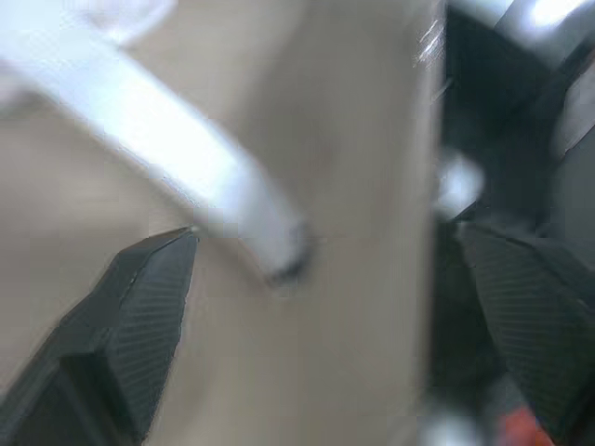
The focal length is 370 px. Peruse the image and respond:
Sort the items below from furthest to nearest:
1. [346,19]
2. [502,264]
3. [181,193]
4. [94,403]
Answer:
[346,19]
[181,193]
[502,264]
[94,403]

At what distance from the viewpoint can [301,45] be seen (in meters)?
0.195

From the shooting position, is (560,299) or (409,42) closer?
(560,299)

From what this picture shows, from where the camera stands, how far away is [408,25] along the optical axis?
0.236m

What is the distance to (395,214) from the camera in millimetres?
164

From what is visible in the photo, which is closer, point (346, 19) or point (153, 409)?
point (153, 409)

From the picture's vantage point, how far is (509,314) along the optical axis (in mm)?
79

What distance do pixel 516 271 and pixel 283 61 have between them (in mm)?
151

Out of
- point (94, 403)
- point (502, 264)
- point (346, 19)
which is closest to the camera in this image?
point (94, 403)

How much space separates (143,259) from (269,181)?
80 millimetres

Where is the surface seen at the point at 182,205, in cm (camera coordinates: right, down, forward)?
(-4.1, -0.5, 12.9)

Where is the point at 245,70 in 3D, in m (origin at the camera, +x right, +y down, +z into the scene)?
(-0.025, -0.071, 0.174)

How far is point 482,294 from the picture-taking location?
0.090m

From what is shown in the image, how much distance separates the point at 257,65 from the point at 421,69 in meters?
0.104

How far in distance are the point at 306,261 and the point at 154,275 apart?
0.070 metres

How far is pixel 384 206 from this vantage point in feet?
0.536

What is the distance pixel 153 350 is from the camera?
71 millimetres

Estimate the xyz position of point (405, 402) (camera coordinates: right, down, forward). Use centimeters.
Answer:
(3.6, 6.2, 12.4)

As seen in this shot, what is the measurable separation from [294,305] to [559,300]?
3.13 inches

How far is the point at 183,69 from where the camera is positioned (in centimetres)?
16.1

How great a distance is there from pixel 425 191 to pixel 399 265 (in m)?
0.047

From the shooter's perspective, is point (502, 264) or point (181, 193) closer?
point (502, 264)

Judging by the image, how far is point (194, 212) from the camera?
12.9cm
